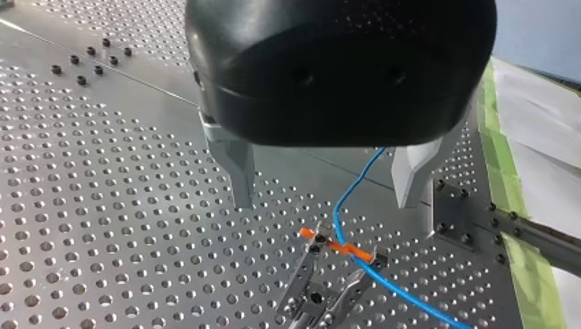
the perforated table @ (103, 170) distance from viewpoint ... 37.8 centimeters
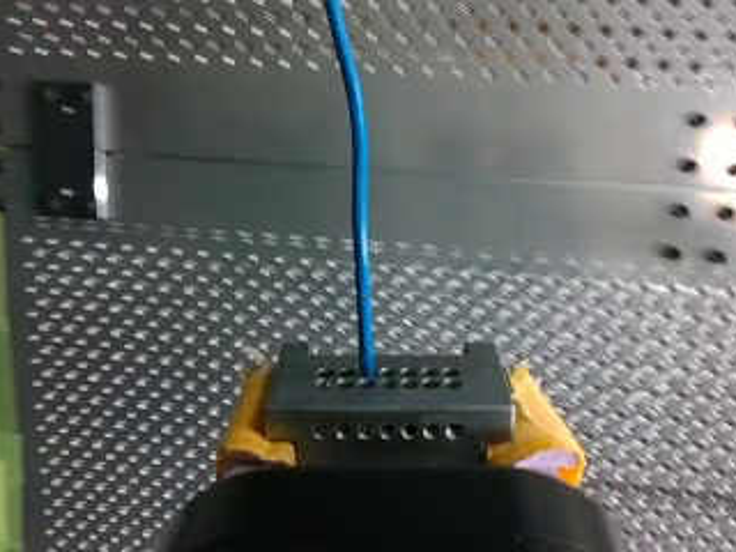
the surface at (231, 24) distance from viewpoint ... 48.5 centimeters
